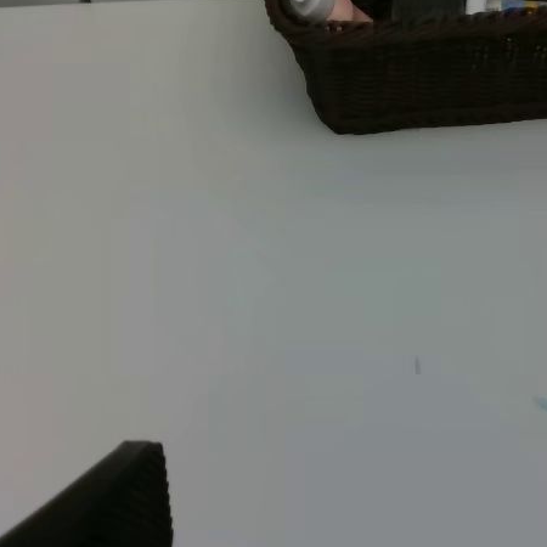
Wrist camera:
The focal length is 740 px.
With respect to the fingers, the bottle located at (330, 9) is located on the left.
The forward distance from the fingertips along the tool axis to the bottle located at (330, 9) is 35.3 centimetres.
